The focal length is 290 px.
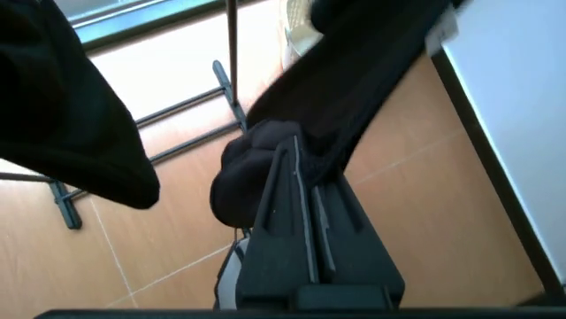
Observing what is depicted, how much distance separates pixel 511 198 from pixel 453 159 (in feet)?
0.952

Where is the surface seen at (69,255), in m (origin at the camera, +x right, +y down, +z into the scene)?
(-0.764, 0.348, 1.043)

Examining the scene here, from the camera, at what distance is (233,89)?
3.425ft

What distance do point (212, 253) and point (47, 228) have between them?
2.005ft

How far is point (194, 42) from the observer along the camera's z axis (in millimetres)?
1248

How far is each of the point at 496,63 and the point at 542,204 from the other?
60.5 cm

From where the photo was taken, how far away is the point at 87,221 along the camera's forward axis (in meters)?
1.075

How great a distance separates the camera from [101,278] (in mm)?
1038

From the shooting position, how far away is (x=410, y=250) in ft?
3.938

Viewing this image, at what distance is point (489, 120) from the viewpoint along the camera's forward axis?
1241mm

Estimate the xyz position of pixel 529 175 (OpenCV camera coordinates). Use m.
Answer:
(1.027, 0.066, 1.175)

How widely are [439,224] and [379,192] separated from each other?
0.985ft

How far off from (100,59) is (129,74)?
137 mm

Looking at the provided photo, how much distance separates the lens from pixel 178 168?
1.142 m

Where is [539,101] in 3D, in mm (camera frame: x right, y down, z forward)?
(940, -211, 1032)

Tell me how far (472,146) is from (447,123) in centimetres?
15.6

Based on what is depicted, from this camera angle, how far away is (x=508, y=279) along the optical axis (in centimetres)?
122.6

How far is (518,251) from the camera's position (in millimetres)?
1261
